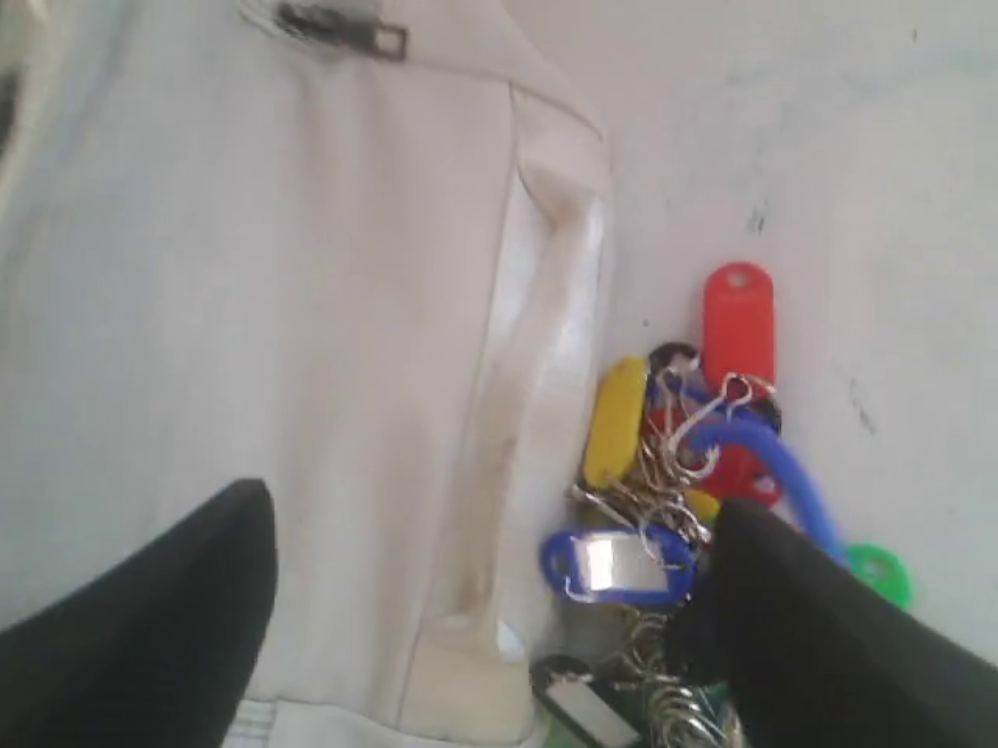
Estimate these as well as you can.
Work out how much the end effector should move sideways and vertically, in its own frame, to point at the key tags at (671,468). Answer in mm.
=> right by 52 millimeters / down by 41 millimeters
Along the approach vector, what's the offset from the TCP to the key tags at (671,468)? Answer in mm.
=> about 95 millimeters
